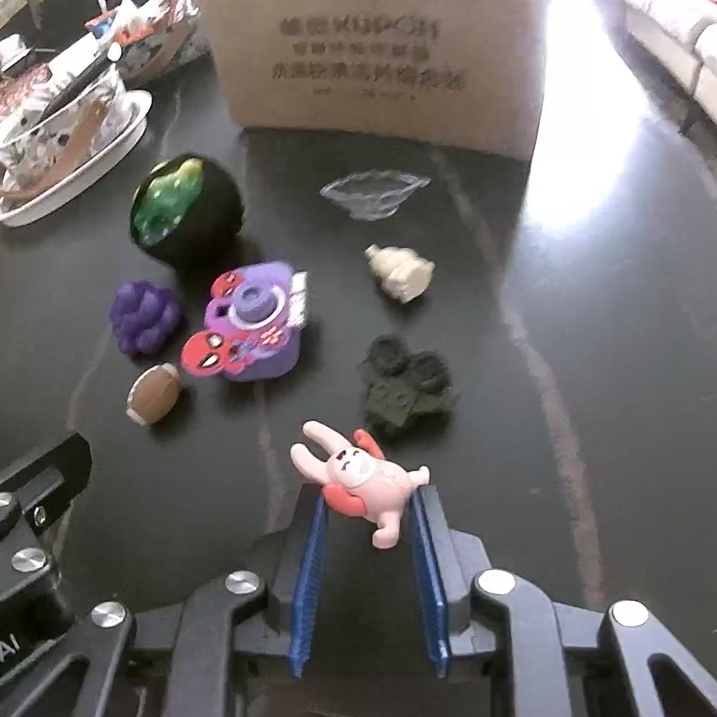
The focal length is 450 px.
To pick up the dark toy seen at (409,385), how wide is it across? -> 3.1 centimetres
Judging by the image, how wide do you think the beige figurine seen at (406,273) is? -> 2.2 centimetres
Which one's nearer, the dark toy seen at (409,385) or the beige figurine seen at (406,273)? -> The dark toy
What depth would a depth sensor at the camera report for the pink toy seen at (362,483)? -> 11.4 centimetres
